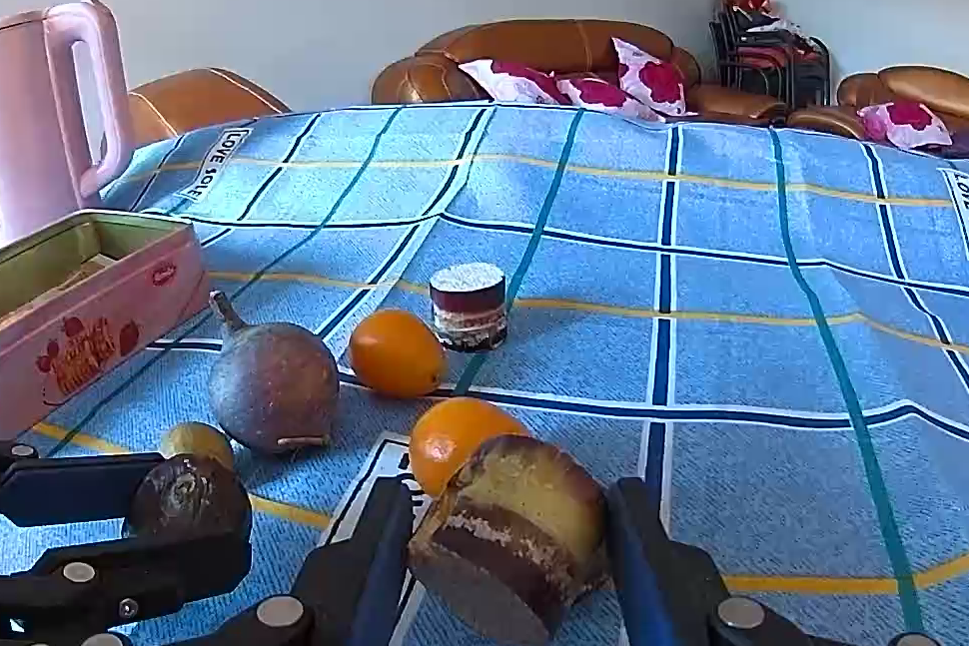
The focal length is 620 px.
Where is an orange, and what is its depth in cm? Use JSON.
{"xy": [449, 429], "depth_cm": 17.9}
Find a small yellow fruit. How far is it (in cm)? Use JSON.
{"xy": [188, 438], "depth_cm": 18.6}
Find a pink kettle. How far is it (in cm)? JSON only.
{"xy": [27, 172], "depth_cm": 37.9}
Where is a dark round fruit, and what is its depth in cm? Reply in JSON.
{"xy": [188, 492], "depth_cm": 14.0}
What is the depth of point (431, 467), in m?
0.177
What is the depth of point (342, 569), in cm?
8.8
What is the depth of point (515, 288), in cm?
31.7
